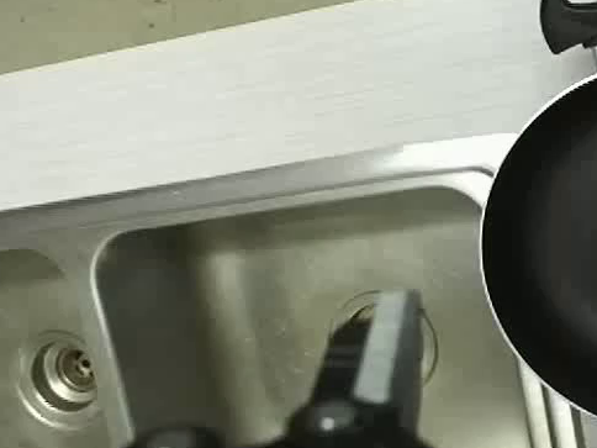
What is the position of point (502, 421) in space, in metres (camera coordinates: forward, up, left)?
(0.904, -0.202, -0.207)

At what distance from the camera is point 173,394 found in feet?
3.107

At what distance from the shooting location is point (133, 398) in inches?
35.64

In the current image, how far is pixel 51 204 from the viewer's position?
0.851m

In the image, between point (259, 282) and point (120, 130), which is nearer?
point (120, 130)

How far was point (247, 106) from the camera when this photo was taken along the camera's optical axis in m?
0.752

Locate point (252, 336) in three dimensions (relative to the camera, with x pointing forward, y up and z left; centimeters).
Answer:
(100.2, -12.0, 4.6)

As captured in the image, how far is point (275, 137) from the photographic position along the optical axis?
2.453 feet

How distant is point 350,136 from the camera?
72.0 cm

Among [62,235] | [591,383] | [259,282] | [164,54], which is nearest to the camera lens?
[591,383]

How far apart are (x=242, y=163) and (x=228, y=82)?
0.218 feet

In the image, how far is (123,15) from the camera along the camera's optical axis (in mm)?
1840

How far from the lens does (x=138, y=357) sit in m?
0.911

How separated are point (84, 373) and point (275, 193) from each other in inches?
15.00

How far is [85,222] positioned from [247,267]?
0.644 feet

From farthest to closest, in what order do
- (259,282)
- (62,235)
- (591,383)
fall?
1. (259,282)
2. (62,235)
3. (591,383)

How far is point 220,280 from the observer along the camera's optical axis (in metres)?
0.987

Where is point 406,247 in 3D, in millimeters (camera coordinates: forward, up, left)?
(906, -24, -108)

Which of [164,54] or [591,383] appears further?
[164,54]

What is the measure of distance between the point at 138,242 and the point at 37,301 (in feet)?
0.605

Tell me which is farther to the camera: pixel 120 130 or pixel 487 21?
pixel 120 130

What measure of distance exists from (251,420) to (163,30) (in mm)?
1006

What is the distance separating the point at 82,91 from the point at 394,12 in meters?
0.284
